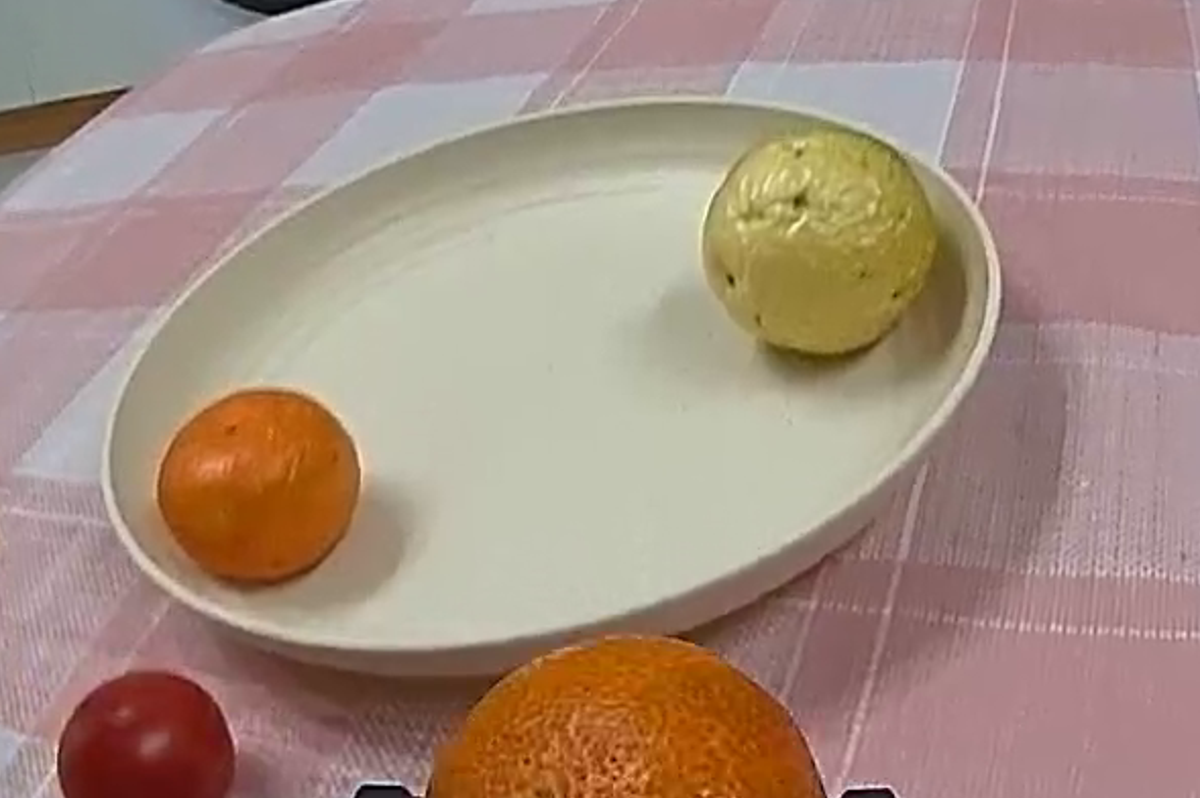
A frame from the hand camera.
Where in the image do you see a mandarin, and how far from the camera (in cm)? It may not be in the frame, in which case answer 'NOT_FOUND'. column 255, row 483, 23 centimetres
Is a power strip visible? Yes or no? No
Measure the width of the pale yellow guava from the image. (in cm) Roughly is fine. Use a full sentence. It may not be in the frame, in which case answer 'NOT_FOUND'. The true width of the pale yellow guava is 5 centimetres.
